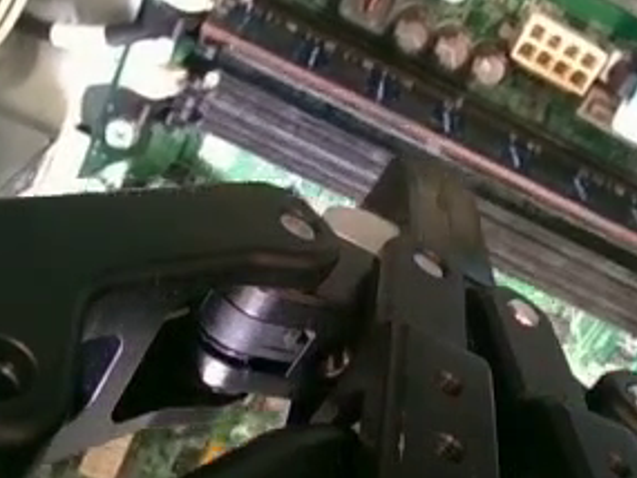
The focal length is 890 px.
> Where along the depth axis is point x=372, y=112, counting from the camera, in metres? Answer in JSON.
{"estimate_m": 0.175}
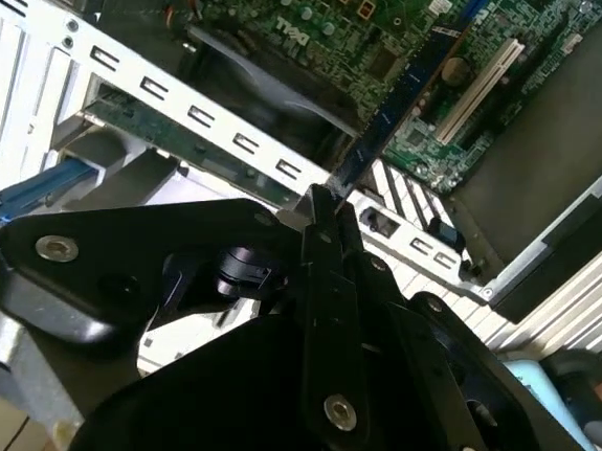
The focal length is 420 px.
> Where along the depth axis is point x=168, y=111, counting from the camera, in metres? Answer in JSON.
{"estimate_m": 0.179}
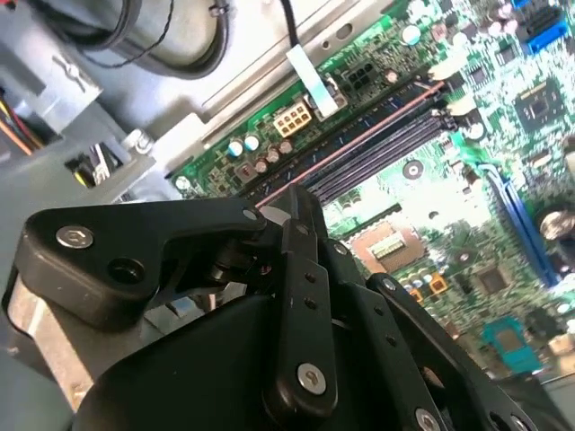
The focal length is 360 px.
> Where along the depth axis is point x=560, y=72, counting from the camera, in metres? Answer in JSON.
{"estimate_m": 0.183}
